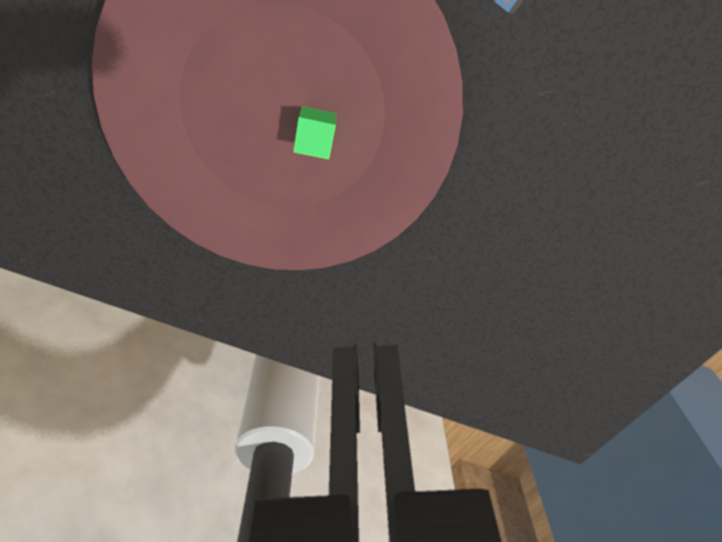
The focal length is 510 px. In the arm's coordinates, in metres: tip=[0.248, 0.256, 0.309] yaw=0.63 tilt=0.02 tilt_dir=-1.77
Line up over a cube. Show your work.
Cube: pixel (315, 132)
Spot straight below the gripper: (357, 61)
Gap right in the picture ≈ -0.031 m
Gap up in the picture ≈ -0.041 m
Picture right, in the arm's axes = (cos(yaw), sin(yaw)) = (cos(0.63), sin(0.63)) = (0.808, 0.589)
Picture up, in the arm's axes = (-sin(yaw), cos(yaw)) = (-0.589, 0.808)
Move = gap right × picture right + gap up × picture up = -0.031 × (0.808, 0.589) + (-0.041) × (-0.589, 0.808) = (-0.001, -0.051) m
New position = tip + move = (0.248, 0.256) + (-0.001, -0.051) = (0.247, 0.205) m
Distance to move = √((-0.001)² + (-0.051)²) = 0.051 m
Lined up to begin with (within 0.02 m)? 0.051 ≥ 0.02, so no
